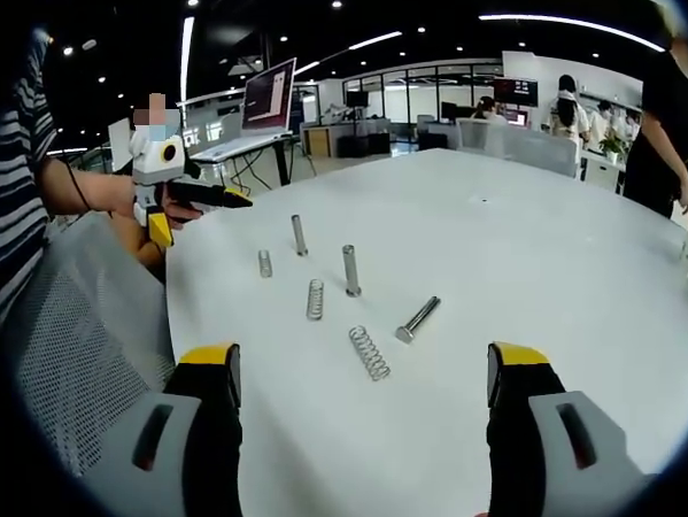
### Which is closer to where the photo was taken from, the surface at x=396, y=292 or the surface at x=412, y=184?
the surface at x=396, y=292

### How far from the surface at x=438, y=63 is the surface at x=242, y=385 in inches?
245.4 inches

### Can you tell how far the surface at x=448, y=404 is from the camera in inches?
5.7 inches

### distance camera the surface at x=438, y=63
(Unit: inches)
152.8 inches

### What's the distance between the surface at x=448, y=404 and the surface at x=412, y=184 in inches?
25.2 inches

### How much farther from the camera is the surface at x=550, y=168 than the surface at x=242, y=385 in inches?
23.2 inches

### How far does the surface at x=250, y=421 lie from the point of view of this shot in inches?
5.7 inches

